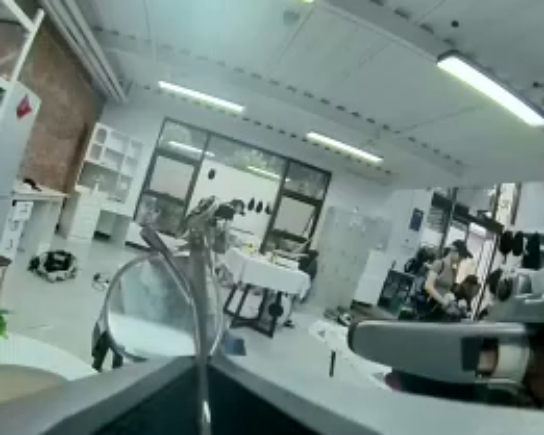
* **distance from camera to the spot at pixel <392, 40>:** 2.12 m
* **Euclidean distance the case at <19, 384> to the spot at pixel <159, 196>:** 4.19 m
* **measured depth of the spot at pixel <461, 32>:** 2.07 m
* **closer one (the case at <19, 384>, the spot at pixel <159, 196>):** The case at <19, 384>
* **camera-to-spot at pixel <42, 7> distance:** 2.10 m
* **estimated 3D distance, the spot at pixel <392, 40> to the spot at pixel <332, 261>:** 3.28 m
